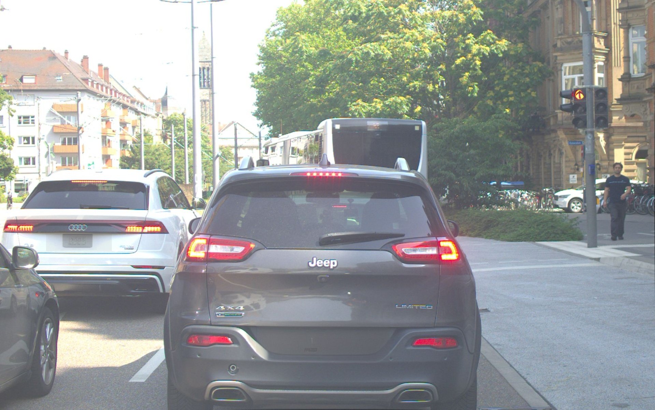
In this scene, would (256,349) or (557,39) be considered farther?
(557,39)

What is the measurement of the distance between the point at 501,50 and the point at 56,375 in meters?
54.9

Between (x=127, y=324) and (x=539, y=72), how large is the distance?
5285 centimetres

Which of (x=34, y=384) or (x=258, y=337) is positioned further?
(x=34, y=384)

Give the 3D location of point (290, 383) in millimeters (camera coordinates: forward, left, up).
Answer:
(6192, 185, -960)

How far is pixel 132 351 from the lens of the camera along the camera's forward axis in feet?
34.8

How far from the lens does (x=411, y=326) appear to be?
620 centimetres

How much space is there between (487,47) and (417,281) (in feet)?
186

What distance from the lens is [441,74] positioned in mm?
71449

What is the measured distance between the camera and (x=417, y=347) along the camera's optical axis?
244 inches

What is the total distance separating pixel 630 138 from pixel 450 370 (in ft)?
185

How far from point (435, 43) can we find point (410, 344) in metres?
56.5

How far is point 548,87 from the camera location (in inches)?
2815

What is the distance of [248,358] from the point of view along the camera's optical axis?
6.21 metres

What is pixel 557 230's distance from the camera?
26926 mm

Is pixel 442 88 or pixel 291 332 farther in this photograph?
pixel 442 88

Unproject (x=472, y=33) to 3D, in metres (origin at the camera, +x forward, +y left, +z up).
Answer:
(64.36, -8.11, 9.15)

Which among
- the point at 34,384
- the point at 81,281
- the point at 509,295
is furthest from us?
the point at 509,295

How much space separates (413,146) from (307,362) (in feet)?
69.2

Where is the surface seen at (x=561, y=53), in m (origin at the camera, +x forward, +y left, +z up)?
(65.76, -13.30, 8.21)

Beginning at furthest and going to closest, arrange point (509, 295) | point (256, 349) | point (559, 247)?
point (559, 247) → point (509, 295) → point (256, 349)

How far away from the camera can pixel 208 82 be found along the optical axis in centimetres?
4486

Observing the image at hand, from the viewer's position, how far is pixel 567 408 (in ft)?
26.5
